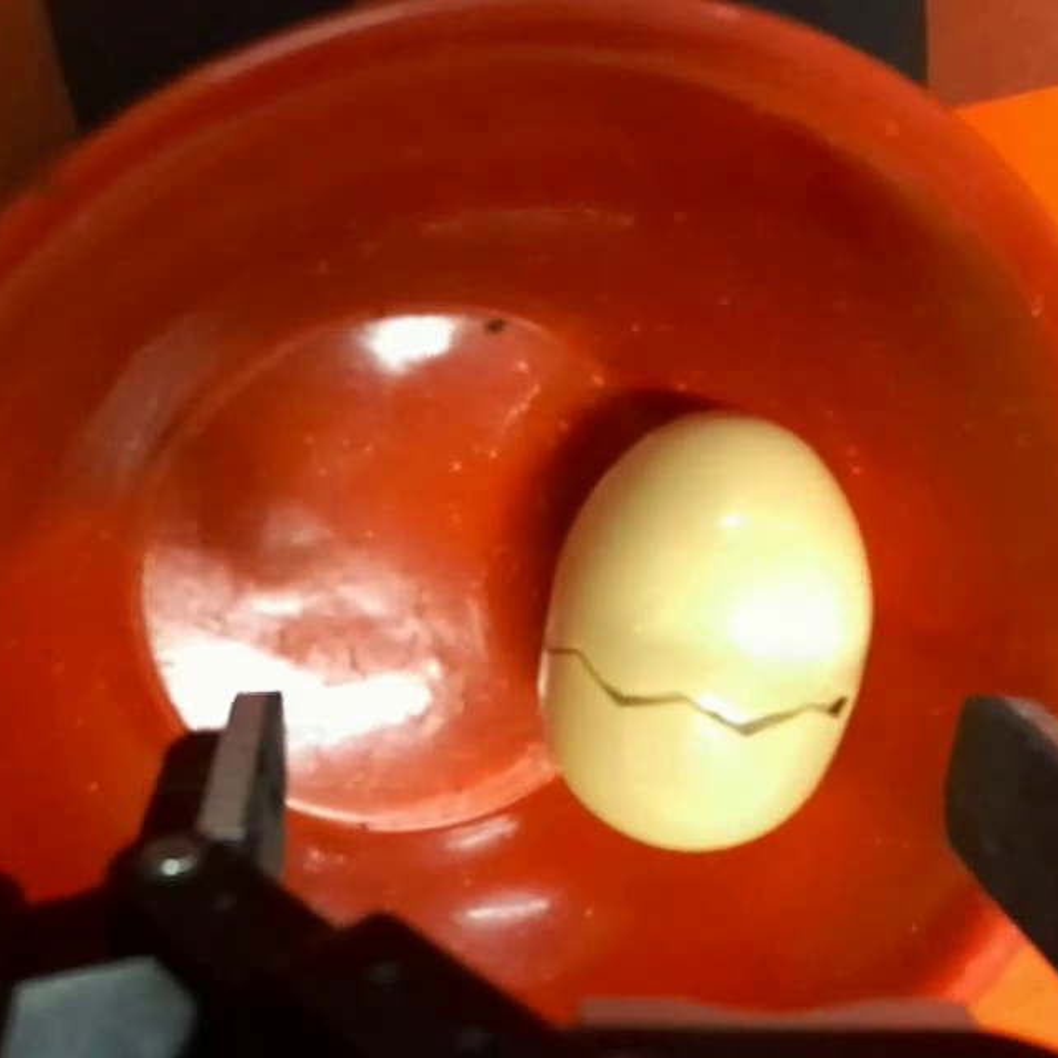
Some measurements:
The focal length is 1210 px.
<question>Can u tell how long the egg is
(in cm)</question>
<answer>6.2 cm</answer>
<question>Please work out how wide the egg is. (in cm)</question>
<answer>4.4 cm</answer>
